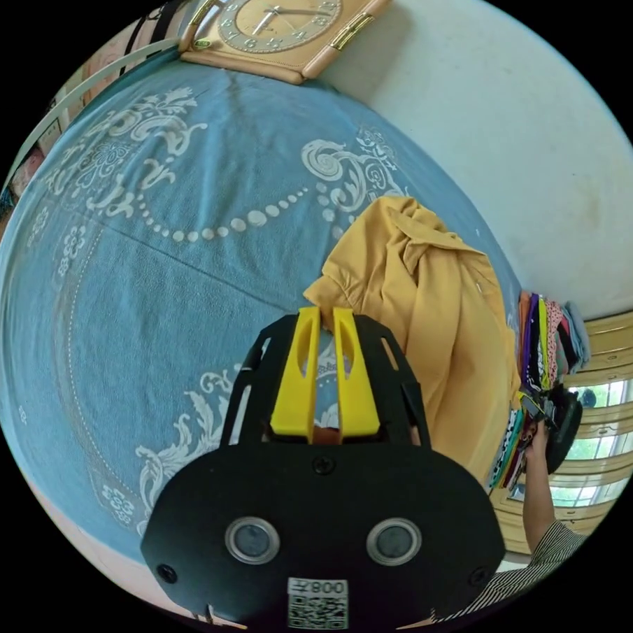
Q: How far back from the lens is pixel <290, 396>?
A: 2.8 inches
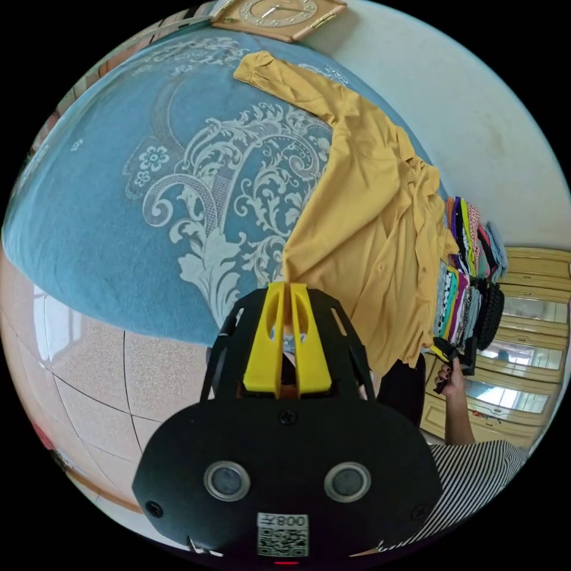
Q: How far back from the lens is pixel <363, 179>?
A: 11.4 inches
